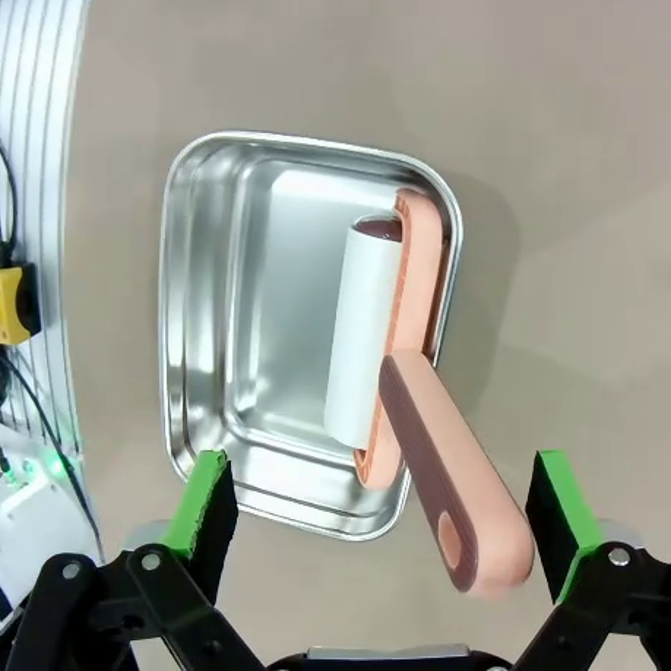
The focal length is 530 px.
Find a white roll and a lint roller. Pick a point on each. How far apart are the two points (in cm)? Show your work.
White roll: pixel (373, 240), depth ≈ 21.2 cm
Lint roller: pixel (477, 524), depth ≈ 11.7 cm
Difference in the image plane ≈ 8.6 cm
Depth difference = 21.2 − 11.7 = 9.5 cm
Total distance = √(difference in the image plane² + depth difference²) = √(8.6² + 9.5²) = 12.8 cm
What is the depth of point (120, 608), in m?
0.083
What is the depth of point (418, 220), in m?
0.196
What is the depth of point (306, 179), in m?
0.254
